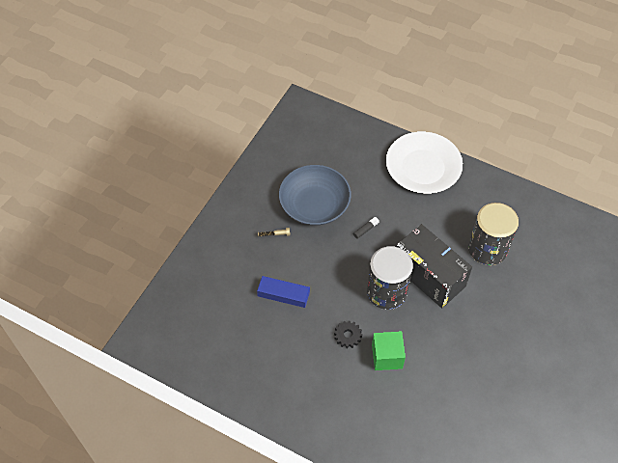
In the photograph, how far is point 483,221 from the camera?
5.150 feet

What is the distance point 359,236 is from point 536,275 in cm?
33.9

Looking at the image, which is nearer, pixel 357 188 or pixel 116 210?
pixel 357 188

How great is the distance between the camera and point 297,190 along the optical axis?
5.673ft

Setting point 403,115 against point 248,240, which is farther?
point 403,115

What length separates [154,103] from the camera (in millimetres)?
3029

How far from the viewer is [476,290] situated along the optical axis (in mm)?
1620

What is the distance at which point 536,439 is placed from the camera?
1471 millimetres

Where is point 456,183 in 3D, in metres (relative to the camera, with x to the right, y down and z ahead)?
(0.294, -0.095, 1.747)

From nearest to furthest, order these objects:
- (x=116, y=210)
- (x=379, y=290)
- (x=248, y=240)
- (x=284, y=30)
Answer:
(x=379, y=290), (x=248, y=240), (x=116, y=210), (x=284, y=30)

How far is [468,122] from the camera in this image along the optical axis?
2.99 meters

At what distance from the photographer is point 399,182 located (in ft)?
5.65

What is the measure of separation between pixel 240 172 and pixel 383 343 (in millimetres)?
482

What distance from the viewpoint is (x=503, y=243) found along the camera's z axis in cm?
157.8

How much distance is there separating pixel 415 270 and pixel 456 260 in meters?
0.08

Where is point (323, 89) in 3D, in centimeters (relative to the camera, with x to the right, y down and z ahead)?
(4.9, -49.9, 306.5)

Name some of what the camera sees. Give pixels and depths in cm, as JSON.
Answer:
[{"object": "bowl", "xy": [315, 195], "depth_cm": 172.6}, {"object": "gear", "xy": [346, 340], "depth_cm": 155.6}]

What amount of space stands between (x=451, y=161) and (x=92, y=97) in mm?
1681
